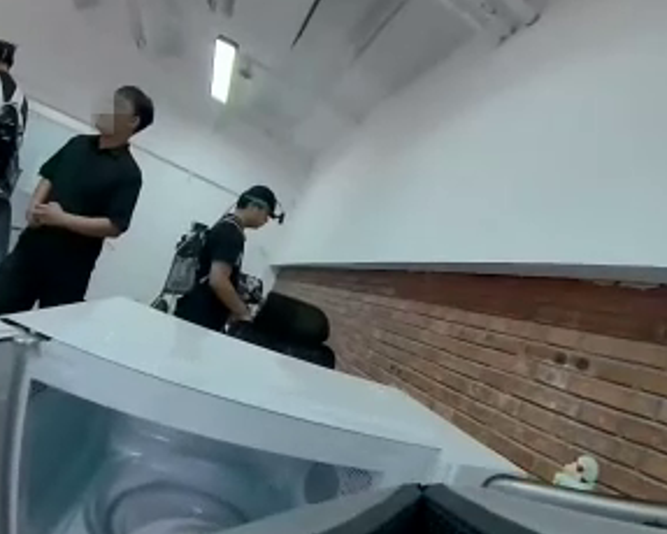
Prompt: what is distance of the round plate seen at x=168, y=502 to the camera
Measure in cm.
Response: 36.8cm

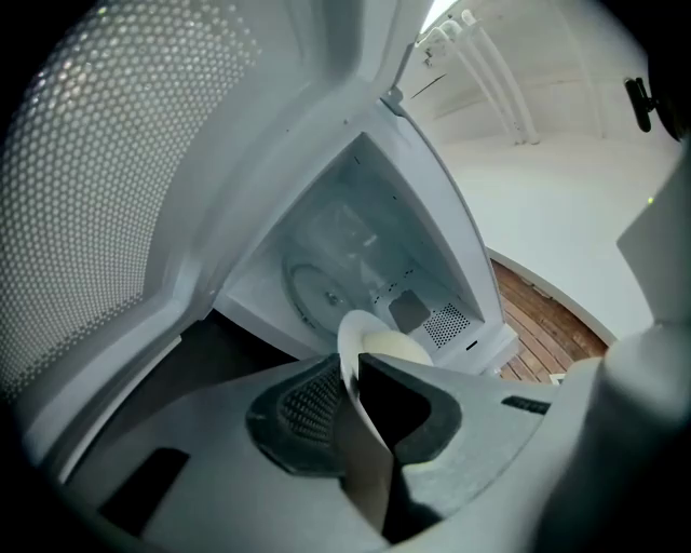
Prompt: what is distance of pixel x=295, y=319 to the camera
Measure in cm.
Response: 19.1cm

